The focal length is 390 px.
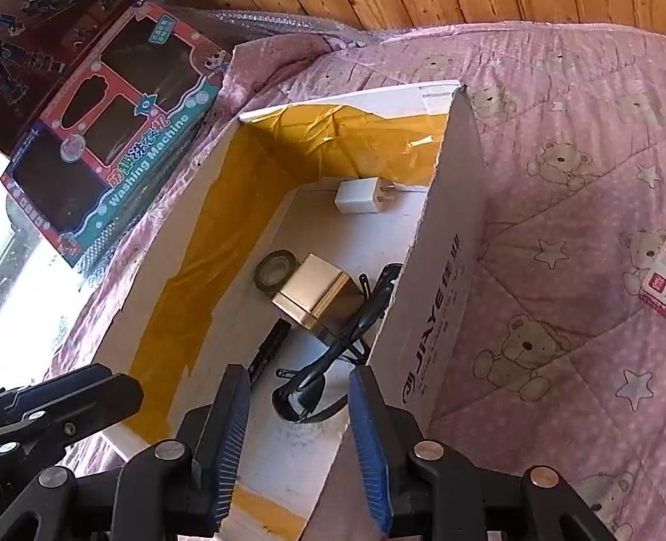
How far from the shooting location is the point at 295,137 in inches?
14.11

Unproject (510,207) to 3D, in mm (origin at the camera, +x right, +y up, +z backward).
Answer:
(154, 55, -314)

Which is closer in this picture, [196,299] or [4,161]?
[196,299]

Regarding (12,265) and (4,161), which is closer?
(4,161)

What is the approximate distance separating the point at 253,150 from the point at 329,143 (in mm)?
84

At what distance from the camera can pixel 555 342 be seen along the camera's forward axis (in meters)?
0.238

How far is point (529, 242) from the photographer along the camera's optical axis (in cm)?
28.8

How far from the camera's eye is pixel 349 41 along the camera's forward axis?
1.983 ft

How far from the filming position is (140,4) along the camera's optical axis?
568 mm

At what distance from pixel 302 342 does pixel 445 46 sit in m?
0.459

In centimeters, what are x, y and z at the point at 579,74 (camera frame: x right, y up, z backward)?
(29.5, 22.6, -35.2)

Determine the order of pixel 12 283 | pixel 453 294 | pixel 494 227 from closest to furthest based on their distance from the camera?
pixel 453 294 < pixel 494 227 < pixel 12 283

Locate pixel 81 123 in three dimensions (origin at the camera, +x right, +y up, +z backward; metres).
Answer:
(-0.464, 0.281, -0.589)

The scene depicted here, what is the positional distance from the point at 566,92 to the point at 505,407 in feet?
1.126

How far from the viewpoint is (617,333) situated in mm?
218

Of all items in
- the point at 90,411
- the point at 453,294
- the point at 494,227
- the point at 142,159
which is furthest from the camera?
the point at 142,159

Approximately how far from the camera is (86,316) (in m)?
0.524

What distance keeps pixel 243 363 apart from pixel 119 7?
2.391 feet

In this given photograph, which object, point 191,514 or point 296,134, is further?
point 296,134

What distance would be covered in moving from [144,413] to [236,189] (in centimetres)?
23.0

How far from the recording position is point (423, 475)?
0.075m

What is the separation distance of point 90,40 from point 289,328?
703 millimetres

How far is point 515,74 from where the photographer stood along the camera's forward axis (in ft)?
1.300
